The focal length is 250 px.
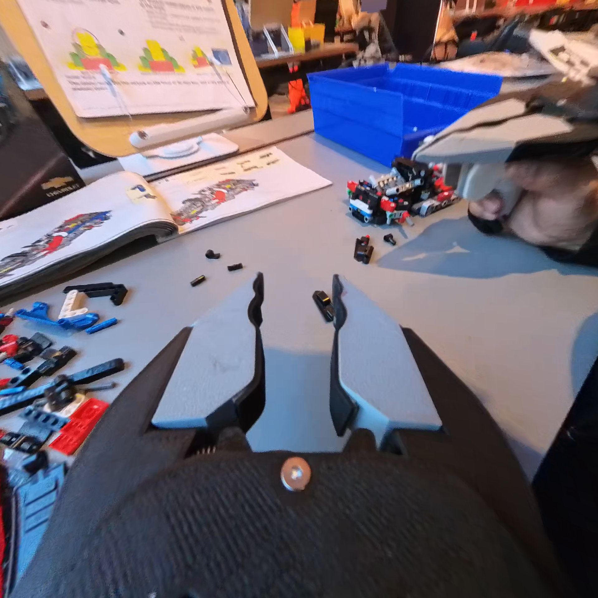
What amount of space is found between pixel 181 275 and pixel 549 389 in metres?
0.33

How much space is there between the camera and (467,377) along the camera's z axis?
182mm

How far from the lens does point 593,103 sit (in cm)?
18.6

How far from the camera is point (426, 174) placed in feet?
0.99

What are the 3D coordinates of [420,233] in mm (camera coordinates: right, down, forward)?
(147, -80, 303)

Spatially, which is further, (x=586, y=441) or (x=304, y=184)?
(x=304, y=184)

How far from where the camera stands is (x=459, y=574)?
0.126 ft

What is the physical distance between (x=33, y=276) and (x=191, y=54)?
42.0 cm

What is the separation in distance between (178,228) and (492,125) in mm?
332

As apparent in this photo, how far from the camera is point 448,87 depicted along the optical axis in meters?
0.48

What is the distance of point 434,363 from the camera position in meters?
0.08

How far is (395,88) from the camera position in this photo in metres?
0.57

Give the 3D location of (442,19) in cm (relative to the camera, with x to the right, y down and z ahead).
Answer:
(133.6, -261.3, 234.2)

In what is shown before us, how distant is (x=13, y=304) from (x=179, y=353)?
306 mm

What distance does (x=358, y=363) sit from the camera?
7.8cm

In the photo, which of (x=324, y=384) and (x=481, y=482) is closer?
(x=481, y=482)

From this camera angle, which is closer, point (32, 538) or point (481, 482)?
point (481, 482)

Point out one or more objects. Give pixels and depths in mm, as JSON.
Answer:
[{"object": "grey table", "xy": [453, 323], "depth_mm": 214}, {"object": "partly built car model", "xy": [398, 197], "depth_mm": 312}, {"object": "black sub-assembly", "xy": [363, 249], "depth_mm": 277}, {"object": "stand", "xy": [190, 128], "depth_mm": 412}, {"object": "blue bin", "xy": [388, 106], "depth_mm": 376}, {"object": "open instruction booklet", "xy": [161, 207], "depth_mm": 331}]
